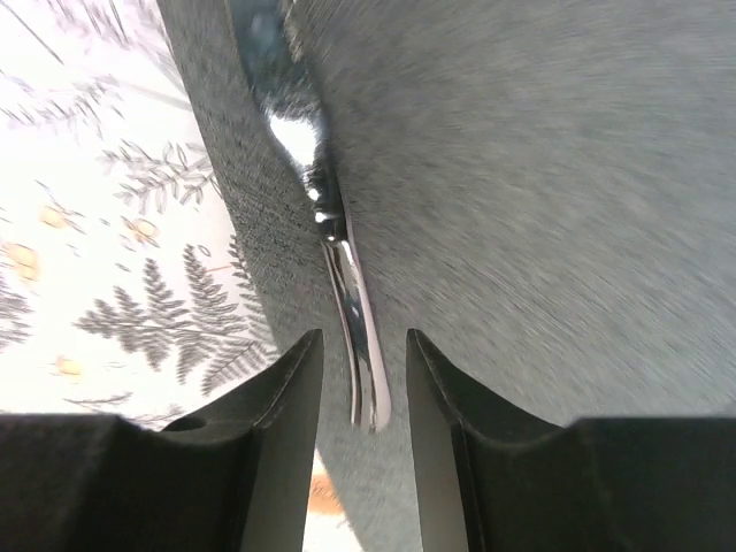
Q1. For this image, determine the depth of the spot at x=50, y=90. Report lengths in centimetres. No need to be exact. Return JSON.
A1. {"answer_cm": 14}

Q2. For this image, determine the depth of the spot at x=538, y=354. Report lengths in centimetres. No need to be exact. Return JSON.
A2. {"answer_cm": 20}

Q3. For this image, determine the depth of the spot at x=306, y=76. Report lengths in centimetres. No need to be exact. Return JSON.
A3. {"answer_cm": 13}

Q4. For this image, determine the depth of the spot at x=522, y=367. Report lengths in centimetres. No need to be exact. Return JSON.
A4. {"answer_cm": 20}

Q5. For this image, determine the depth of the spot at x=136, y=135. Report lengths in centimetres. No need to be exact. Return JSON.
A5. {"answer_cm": 15}

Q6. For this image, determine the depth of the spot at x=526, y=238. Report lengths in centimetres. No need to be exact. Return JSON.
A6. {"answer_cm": 16}

